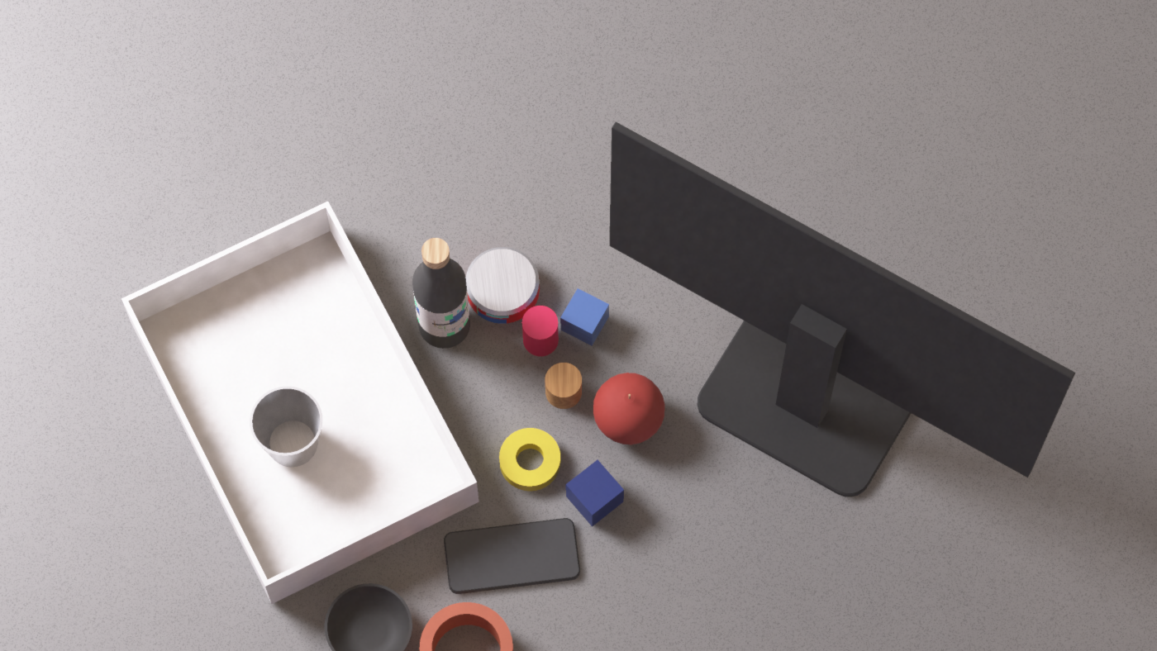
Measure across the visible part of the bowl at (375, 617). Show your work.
True span ≈ 9.5 cm
Edges: (326, 617), (411, 617)
Apparent span = 411 - 326 = 85 px
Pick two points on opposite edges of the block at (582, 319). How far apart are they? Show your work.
True span ≈ 5.0 cm
Edges: (574, 336), (594, 297)
Apparent span = sqrt((594 - 574)^2 + (336 - 297)^2) = 44 px
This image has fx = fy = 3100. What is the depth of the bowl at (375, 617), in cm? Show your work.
Depth = focal length * true span / apparent span = 3100 * 9.5 / 85 = 346.5 cm
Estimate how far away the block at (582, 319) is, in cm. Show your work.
Depth = focal length * true span / apparent span = 3100 * 5.0 / 44 = 352.3 cm
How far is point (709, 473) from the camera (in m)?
3.52
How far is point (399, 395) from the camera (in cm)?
355.6
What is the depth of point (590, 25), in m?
3.72
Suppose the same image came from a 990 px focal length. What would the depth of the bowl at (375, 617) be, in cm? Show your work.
Depth = focal length * true span / apparent span = 990 * 9.5 / 85 = 110.6 cm
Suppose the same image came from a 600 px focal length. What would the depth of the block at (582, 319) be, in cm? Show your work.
Depth = focal length * true span / apparent span = 600 * 5.0 / 44 = 68.2 cm
